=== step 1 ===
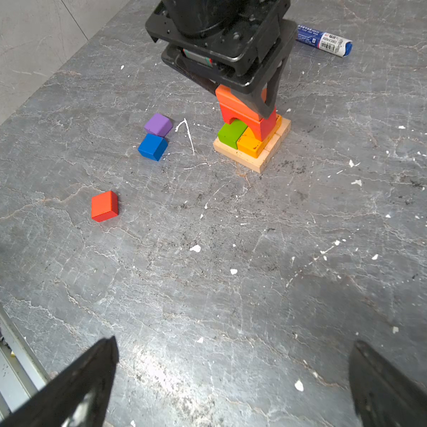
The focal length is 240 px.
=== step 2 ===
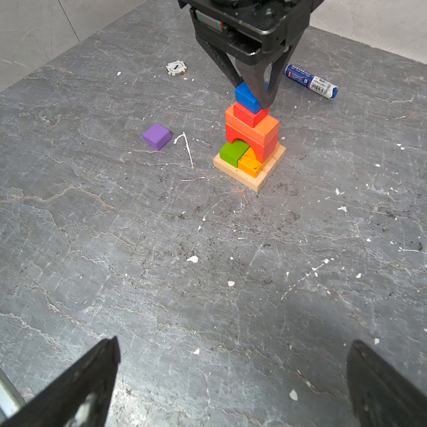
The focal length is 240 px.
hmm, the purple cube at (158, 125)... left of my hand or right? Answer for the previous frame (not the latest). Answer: Left
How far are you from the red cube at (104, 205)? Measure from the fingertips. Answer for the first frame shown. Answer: 277 millimeters
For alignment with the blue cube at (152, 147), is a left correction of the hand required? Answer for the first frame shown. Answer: Yes
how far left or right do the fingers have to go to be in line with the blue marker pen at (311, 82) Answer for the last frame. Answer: Right 138 millimeters
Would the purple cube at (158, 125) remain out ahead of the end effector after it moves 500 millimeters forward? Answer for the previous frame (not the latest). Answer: No
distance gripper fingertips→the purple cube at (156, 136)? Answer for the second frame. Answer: 320 millimeters
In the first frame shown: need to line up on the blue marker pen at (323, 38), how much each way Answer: Right 137 millimeters, up 143 millimeters
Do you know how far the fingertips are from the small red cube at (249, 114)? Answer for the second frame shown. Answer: 229 millimeters
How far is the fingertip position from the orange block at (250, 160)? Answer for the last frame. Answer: 246 millimeters
